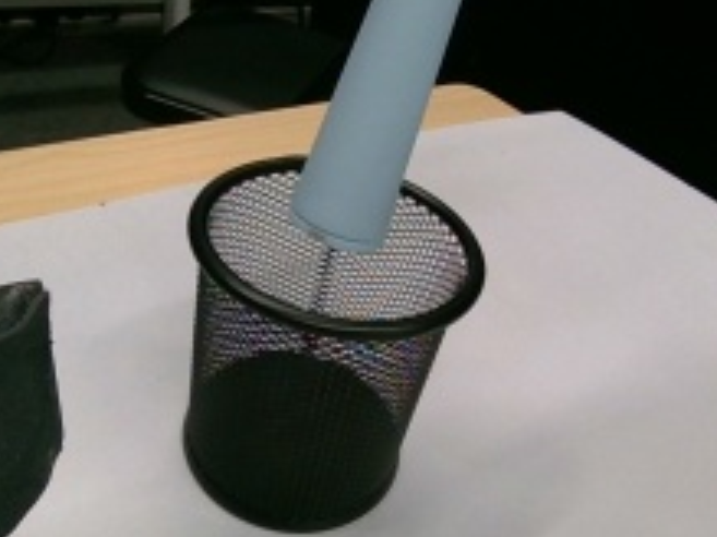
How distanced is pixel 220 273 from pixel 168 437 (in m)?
0.102

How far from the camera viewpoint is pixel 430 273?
0.788 ft

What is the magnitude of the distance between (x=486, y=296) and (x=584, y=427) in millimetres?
89

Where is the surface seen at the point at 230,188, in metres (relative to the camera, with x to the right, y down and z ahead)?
(-0.041, -0.026, 0.230)

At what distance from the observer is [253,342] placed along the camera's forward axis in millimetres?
197

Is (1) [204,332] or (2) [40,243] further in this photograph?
(2) [40,243]

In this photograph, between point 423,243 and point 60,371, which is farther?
point 60,371

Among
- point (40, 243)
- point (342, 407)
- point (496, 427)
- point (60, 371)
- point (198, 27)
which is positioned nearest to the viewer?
point (342, 407)

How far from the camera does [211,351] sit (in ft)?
0.709

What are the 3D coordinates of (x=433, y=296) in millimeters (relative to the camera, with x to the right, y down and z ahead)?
(25, 9, 237)

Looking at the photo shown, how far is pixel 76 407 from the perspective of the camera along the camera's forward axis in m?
0.266

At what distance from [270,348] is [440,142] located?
337mm

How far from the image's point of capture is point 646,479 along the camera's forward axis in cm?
29.5

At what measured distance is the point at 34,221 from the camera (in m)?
0.348

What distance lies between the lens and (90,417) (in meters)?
0.263

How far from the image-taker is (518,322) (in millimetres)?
361

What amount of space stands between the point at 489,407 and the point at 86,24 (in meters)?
2.122

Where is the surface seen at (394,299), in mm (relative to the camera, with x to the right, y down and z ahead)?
(13, 11, 257)

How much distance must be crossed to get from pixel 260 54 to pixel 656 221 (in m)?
0.800

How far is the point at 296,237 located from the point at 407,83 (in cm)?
9.2

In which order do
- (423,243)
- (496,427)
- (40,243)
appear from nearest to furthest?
1. (423,243)
2. (496,427)
3. (40,243)

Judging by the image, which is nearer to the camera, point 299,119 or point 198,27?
point 299,119

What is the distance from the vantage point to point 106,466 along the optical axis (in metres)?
0.248
